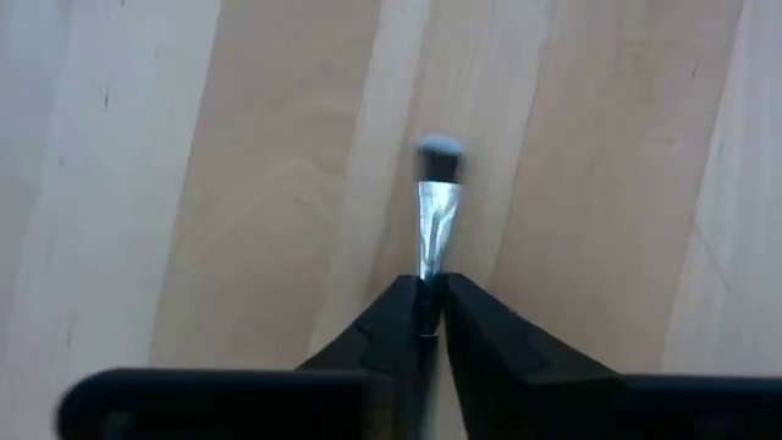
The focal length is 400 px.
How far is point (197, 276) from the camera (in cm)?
10.3
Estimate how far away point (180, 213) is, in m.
0.10
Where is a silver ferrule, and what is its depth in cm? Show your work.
Location: (438, 193)
Opposite edges: (439, 182), (439, 271)
Span in pixels = 271 − 182 = 89 px
Physical span ≈ 2.2 cm
Distance = focal length × physical span ÷ span in pixels = 400 × 2.2 ÷ 89 = 9.9 cm
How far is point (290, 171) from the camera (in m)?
0.10
